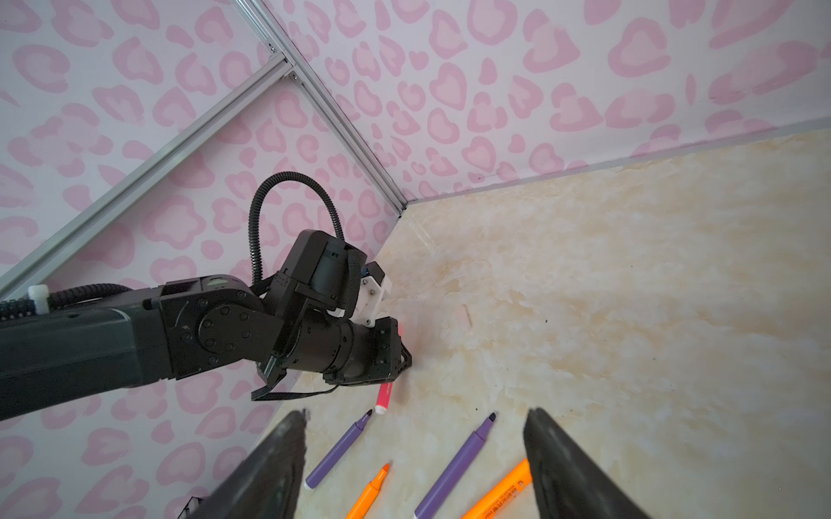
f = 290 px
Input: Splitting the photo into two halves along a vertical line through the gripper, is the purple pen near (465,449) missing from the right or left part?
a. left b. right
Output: a
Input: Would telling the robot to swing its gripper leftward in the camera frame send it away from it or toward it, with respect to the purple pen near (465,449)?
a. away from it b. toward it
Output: a
